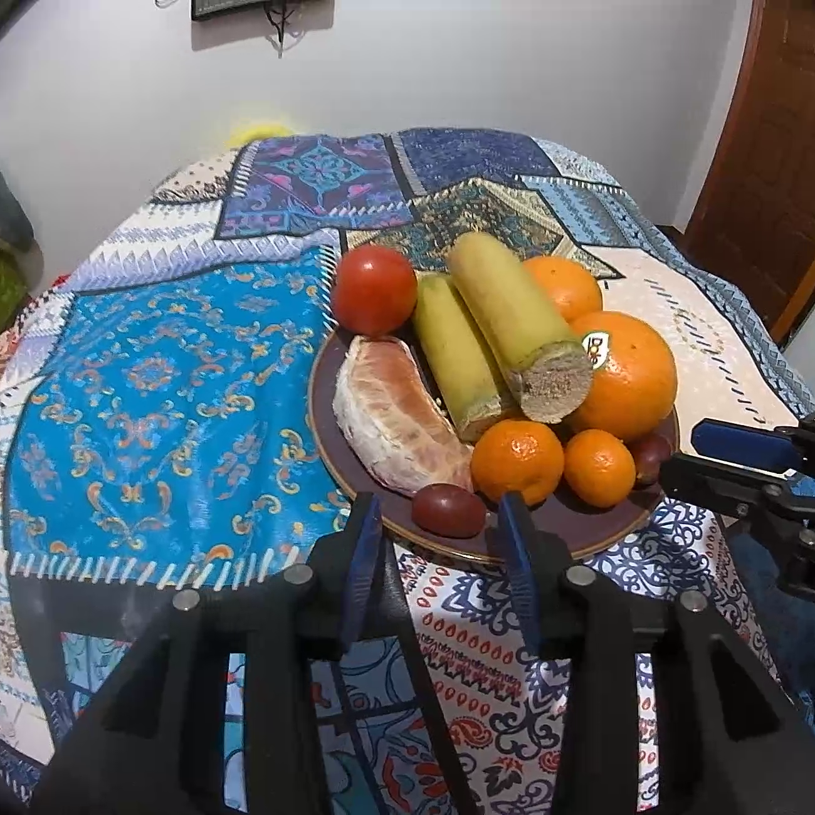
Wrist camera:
(1) What displacement of the patchwork cloth at pixel <139, 456>, in camera-frame left/right, up/down and forward/back, would make it coincide with the tomato at pixel <372, 298>?
A. right by 12 cm / down by 8 cm / forward by 4 cm B. left by 12 cm / up by 8 cm / forward by 4 cm C. right by 12 cm / up by 8 cm / forward by 4 cm D. left by 12 cm / down by 8 cm / forward by 4 cm
Solution: C
(2) Would a person carrying the patchwork cloth at pixel <139, 456> over to the sticker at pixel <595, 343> have to move it toward the right or the left side of the photo?
A. right B. left
Solution: A
(3) With an aperture of 2.3 cm, is the gripper wide enough for the tomato at pixel <372, 298>?
A. Yes B. No
Solution: B
